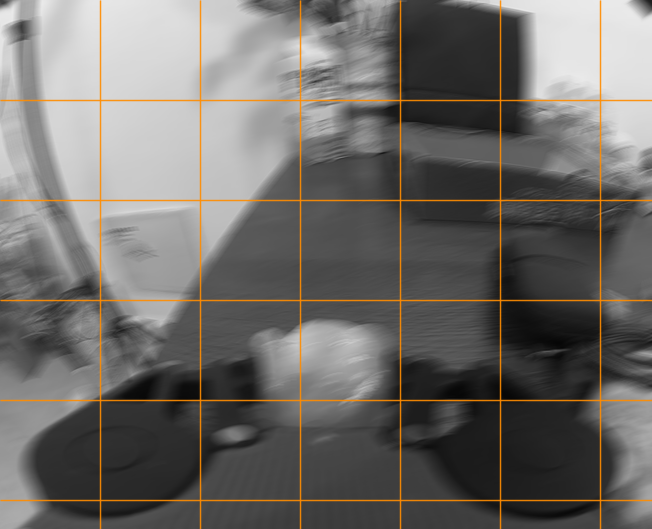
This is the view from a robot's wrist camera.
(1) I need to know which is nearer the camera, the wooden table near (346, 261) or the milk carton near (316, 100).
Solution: the wooden table
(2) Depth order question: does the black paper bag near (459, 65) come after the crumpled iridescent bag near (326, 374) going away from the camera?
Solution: yep
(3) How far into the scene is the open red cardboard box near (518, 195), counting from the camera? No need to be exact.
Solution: around 272mm
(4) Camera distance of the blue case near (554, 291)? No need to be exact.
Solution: around 143mm
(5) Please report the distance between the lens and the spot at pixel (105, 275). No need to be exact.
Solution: around 1018mm
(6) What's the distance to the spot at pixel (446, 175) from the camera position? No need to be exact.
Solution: around 273mm
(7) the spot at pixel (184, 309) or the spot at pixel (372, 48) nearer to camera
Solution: the spot at pixel (184, 309)
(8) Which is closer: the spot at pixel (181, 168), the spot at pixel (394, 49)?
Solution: the spot at pixel (394, 49)
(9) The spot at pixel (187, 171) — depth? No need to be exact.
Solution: around 724mm
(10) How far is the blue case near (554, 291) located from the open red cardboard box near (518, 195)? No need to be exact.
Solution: around 173mm
